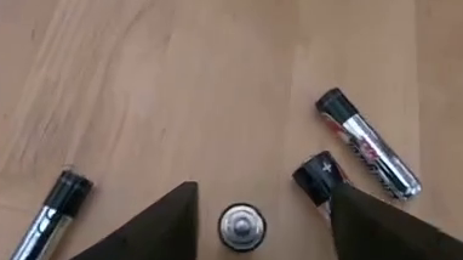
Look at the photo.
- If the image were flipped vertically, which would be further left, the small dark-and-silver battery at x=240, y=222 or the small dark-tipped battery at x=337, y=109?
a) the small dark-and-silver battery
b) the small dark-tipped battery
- a)
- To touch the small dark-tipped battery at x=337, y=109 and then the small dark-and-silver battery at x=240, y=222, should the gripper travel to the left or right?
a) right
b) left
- b)
